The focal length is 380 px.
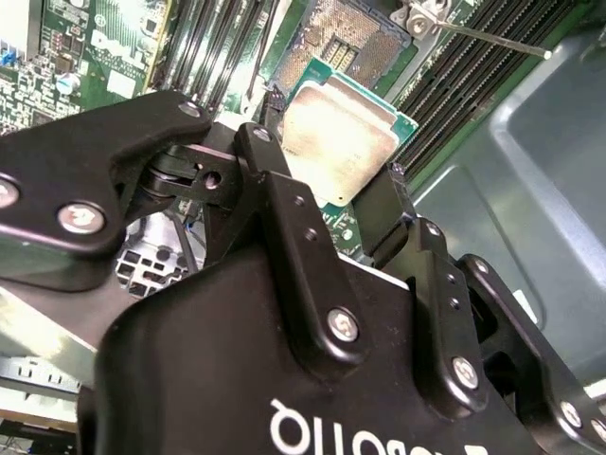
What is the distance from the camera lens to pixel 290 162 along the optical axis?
15.0cm

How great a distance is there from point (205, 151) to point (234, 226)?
2.3cm

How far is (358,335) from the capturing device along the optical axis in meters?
0.07

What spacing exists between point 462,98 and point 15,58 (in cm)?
23.4

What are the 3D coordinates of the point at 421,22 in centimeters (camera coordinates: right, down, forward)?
(5.6, -9.5, 17.4)

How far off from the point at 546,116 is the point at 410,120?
0.09 m

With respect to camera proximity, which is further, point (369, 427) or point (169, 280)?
point (169, 280)

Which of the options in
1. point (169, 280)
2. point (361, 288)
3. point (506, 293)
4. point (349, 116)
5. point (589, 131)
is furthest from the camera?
point (169, 280)

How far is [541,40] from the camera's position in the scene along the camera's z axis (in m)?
0.18

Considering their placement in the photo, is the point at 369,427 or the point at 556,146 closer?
the point at 369,427

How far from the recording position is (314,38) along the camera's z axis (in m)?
0.18

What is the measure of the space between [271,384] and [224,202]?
6.7 centimetres

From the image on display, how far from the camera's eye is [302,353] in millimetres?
65

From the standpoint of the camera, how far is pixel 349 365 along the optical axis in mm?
64

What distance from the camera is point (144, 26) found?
0.594 ft

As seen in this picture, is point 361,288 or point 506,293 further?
point 506,293

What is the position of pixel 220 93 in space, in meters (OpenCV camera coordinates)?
(-0.044, -0.071, 0.202)

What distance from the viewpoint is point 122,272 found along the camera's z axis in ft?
0.92

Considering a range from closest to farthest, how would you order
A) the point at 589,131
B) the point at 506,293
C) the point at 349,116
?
the point at 506,293 < the point at 349,116 < the point at 589,131

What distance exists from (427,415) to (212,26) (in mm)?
184

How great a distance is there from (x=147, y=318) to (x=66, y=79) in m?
0.20

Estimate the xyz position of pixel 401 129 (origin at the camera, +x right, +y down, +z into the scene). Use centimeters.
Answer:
(3.9, -3.8, 14.8)

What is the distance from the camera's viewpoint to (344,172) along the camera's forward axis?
153 mm
